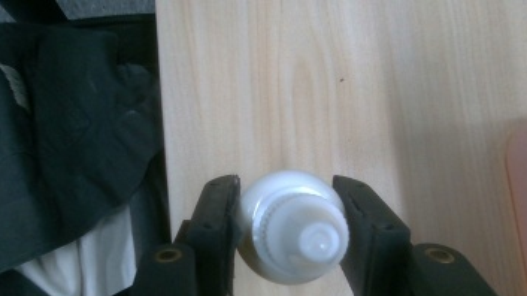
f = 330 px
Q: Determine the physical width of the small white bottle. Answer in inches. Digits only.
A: 1.1
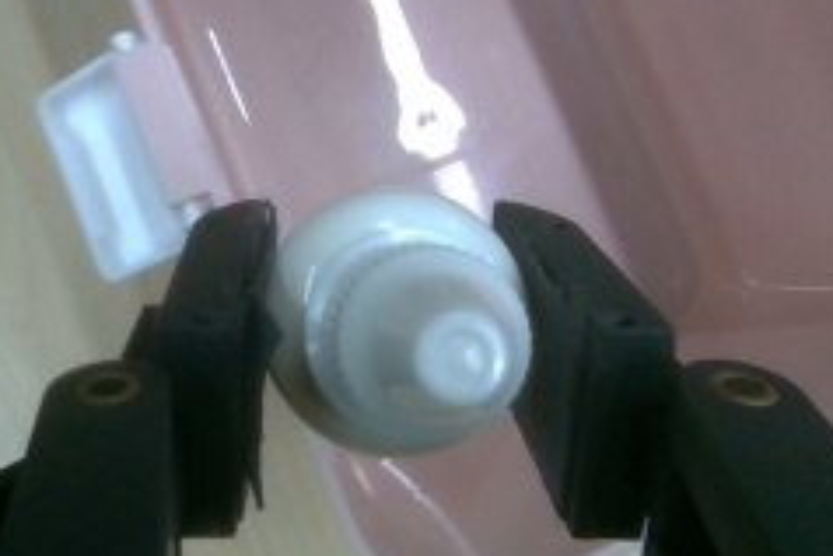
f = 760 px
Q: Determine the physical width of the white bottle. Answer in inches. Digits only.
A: 1.1
